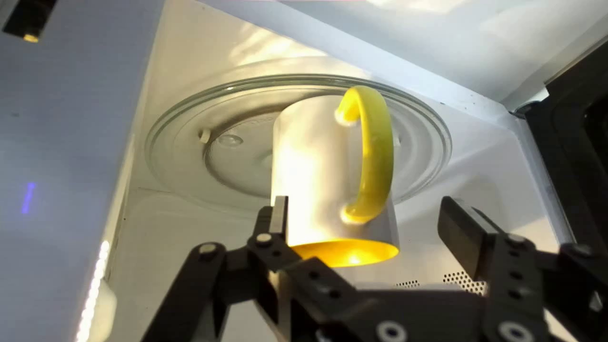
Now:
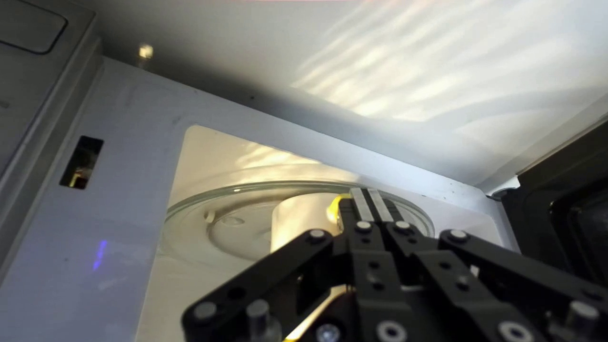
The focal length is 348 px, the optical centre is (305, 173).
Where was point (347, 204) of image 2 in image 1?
moved
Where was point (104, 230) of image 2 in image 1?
[64, 90]
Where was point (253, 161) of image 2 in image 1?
[249, 53]
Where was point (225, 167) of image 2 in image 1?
[217, 65]
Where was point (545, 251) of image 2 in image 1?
[577, 161]
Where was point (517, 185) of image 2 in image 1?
[544, 96]
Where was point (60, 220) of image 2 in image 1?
[4, 72]
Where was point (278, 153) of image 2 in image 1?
[278, 39]
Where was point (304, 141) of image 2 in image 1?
[308, 29]
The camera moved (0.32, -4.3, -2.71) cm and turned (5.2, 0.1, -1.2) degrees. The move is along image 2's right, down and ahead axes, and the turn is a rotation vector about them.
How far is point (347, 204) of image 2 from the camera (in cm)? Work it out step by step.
In image 1: it moved, so can't triangulate
Depth: about 16.3 cm
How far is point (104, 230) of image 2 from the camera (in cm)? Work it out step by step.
In image 1: (64, 90)
Lens distortion: small
With the camera's turn undone = (64, 90) rotated by (-5.2, -0.1, 1.2) degrees = (69, 118)
Parallax in y = 118 - 230 = -112 px
Pixels from centre = 118 - 173 = -55 px
Depth = (focal length * move down - pixels from centre * move ahead) / parallax = (348 * (-4.3) - (-55) * (-2.71)) / (-112) = (-1496.4 - 149.05) / (-112) = -1645.45 / (-112) = 14.7 cm
